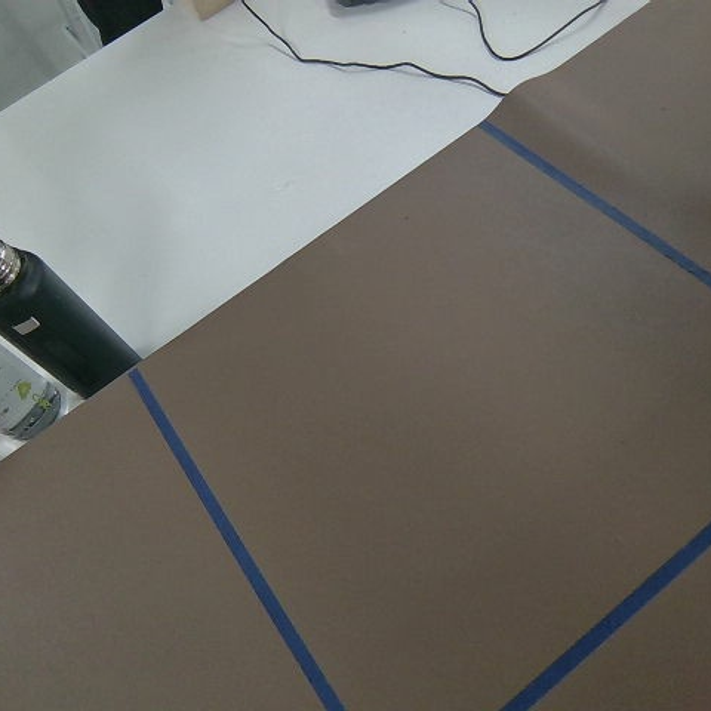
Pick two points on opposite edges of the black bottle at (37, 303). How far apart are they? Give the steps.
True span ≈ 6.7 cm
Opposite edges: (4, 338), (61, 280)
Span in pixels = √((61 - 4)² + (338 - 280)²) = 81 px
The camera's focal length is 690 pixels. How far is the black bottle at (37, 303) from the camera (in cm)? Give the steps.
Depth = focal length × true span / span in pixels = 690 × 6.7 / 81 = 57.1 cm
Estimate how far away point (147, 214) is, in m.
0.862
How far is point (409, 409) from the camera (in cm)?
52.6
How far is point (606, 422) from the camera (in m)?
0.487
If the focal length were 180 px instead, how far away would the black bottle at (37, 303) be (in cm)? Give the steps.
Depth = focal length × true span / span in pixels = 180 × 6.7 / 81 = 14.9 cm
